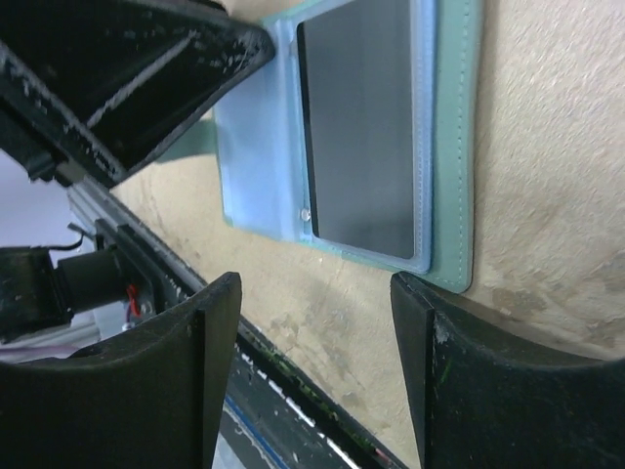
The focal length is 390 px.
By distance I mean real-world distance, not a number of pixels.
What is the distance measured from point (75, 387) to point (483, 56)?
0.398 ft

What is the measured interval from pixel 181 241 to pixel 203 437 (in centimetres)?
23.9

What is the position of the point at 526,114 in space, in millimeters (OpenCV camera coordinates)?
(57, -34, 103)

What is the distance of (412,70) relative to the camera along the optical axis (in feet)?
0.379

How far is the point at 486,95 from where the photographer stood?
11.0cm

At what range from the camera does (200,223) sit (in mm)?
280

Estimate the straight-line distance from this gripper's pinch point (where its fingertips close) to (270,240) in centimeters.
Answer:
7.3

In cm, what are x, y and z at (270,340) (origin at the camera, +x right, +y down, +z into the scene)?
(-3.1, 6.5, 24.6)

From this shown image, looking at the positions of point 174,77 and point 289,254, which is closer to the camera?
point 174,77

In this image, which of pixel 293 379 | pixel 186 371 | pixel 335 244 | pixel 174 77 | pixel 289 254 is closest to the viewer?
pixel 186 371

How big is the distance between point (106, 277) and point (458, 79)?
0.413 m

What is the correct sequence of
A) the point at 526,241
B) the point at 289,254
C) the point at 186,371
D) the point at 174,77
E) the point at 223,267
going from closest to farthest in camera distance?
the point at 186,371 < the point at 526,241 < the point at 174,77 < the point at 289,254 < the point at 223,267

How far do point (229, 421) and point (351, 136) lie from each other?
0.877 feet

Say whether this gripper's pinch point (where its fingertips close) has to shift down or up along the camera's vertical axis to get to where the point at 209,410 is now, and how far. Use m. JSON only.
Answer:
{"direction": "down", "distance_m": 0.032}

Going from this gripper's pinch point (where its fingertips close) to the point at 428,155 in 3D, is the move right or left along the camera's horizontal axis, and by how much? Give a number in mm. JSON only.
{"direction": "right", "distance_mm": 35}

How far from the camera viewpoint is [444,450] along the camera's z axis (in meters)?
0.089

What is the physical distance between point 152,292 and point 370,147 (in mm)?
306

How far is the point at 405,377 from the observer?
0.422 feet

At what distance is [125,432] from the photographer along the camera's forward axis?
0.065m

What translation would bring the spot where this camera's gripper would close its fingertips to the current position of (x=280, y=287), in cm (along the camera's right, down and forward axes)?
(-2.1, 1.2, 7.0)

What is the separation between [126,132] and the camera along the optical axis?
0.133m

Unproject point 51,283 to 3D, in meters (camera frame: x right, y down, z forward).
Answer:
(-0.261, 0.043, 0.370)

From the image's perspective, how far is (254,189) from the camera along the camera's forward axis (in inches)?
7.83

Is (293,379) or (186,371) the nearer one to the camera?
(186,371)

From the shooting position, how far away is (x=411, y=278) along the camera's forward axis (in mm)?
134

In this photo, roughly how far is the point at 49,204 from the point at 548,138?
727mm
